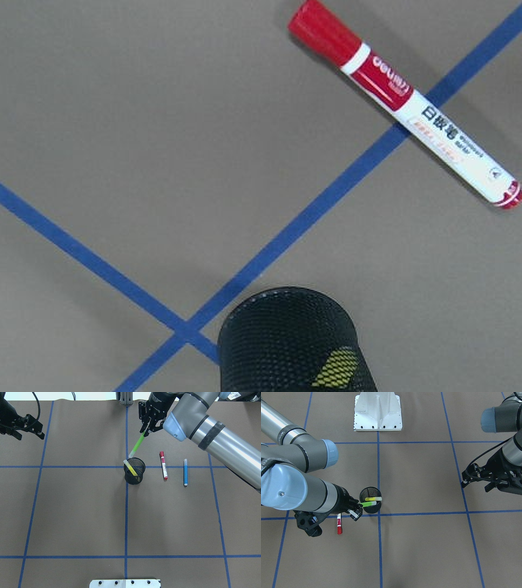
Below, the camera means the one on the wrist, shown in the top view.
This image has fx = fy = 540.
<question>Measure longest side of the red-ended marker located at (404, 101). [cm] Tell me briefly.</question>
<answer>Probably 14.5 cm.</answer>
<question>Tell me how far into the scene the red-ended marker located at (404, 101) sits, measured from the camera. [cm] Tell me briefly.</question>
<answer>Maybe 25.0 cm.</answer>
